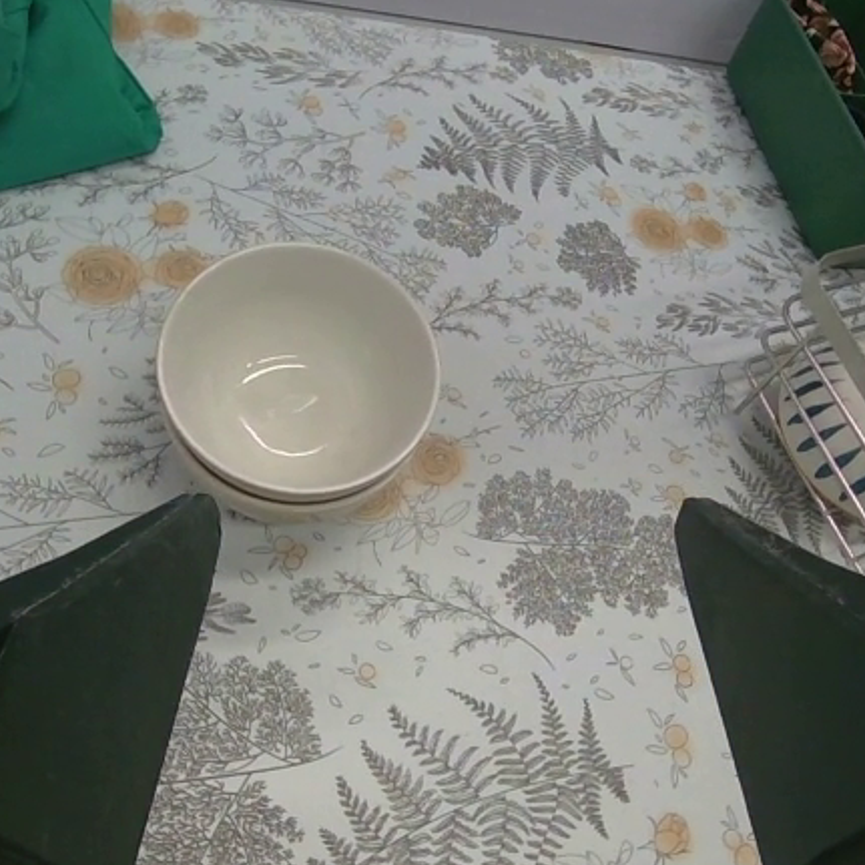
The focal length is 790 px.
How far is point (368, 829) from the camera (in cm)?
33.1
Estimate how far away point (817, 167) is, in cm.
55.5
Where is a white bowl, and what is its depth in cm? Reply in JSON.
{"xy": [298, 358], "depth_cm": 37.7}
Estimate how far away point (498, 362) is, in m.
0.46
